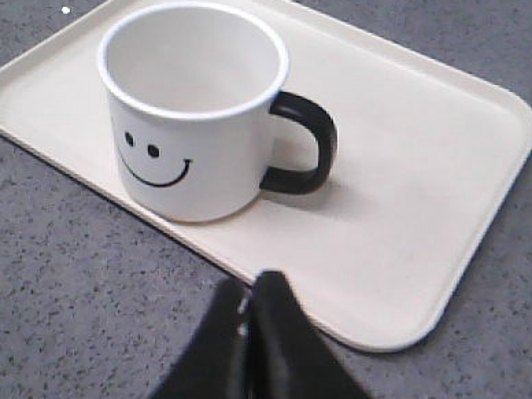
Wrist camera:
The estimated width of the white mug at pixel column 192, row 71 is 8.9 centimetres.
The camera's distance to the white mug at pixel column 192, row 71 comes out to 38.7 centimetres.
